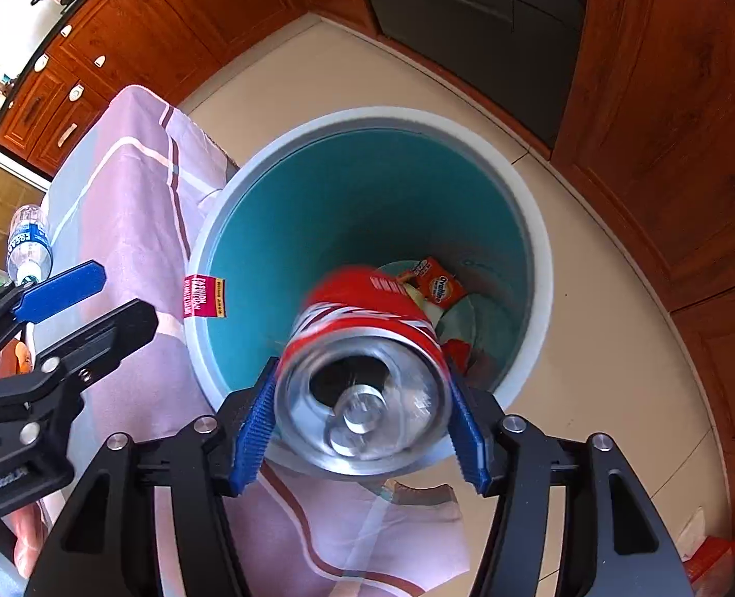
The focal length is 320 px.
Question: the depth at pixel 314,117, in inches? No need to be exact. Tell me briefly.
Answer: From where the picture was taken, pixel 314,117 is about 31 inches away.

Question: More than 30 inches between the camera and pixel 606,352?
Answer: no

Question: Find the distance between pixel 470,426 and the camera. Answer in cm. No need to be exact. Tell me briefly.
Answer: Pixel 470,426 appears at a camera distance of 8 centimeters.

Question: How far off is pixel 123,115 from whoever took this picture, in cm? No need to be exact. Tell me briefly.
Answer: In this image, the depth of pixel 123,115 is roughly 24 centimeters.

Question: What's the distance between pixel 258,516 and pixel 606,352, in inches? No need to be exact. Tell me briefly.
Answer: Measured in 3D, the distance from pixel 258,516 to pixel 606,352 is 24 inches.

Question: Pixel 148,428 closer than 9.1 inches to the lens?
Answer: yes

